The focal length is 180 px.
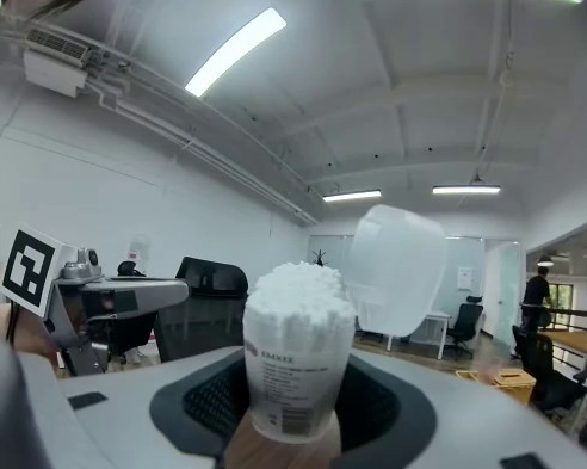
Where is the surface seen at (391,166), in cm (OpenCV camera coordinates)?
(190.0, -136.6, 323.0)

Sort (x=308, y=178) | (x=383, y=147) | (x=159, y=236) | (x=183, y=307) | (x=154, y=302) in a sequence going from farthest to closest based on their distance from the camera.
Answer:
1. (x=308, y=178)
2. (x=383, y=147)
3. (x=159, y=236)
4. (x=183, y=307)
5. (x=154, y=302)

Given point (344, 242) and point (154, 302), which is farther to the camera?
point (344, 242)

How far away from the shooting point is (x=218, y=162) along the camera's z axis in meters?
2.699

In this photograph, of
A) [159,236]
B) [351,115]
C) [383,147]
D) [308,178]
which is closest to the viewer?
[159,236]

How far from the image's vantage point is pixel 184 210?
258.7 centimetres

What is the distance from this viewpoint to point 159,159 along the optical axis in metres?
2.277

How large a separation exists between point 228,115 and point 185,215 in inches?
75.34

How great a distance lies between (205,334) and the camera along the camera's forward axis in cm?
64.3

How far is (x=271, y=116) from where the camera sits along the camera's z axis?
290.8 cm

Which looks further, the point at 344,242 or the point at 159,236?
the point at 344,242

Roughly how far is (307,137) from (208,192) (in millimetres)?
2087

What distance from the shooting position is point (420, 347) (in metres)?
2.517

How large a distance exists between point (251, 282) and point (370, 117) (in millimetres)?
3705

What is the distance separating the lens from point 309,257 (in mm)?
4855

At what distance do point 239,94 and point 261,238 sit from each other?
2.707 m

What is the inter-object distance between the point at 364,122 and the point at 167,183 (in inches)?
127.72

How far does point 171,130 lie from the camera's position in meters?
1.975

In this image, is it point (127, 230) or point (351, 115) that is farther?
point (351, 115)

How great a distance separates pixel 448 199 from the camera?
332.2 centimetres

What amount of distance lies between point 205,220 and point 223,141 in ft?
4.728

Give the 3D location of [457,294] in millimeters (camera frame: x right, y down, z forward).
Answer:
(3271, 1071, 2713)

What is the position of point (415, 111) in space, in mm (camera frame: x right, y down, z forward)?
(1838, -1934, 2228)
